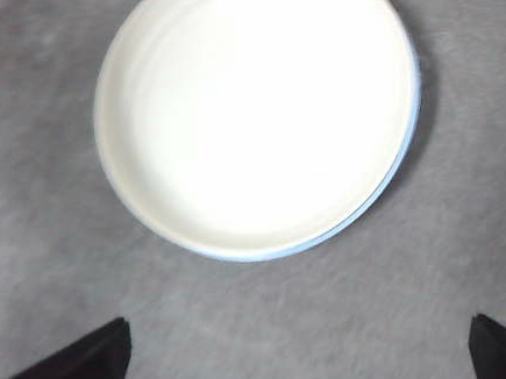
Along the gripper frame's vertical axis, how far is the white plate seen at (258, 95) from where the gripper points? No need to be exact. -> up 14 mm
In gripper-forward terms, how far away is the white plate from the tips? No need to be exact. -> approx. 257 mm
If the gripper were to line up with the white plate, would it shift left or right? -> left
